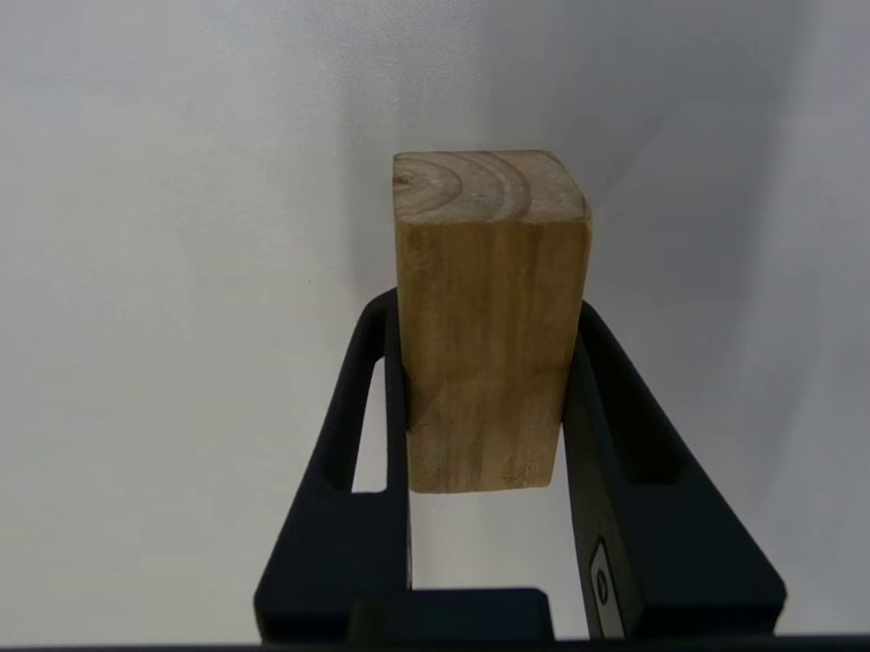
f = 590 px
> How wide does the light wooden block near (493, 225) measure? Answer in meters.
0.029
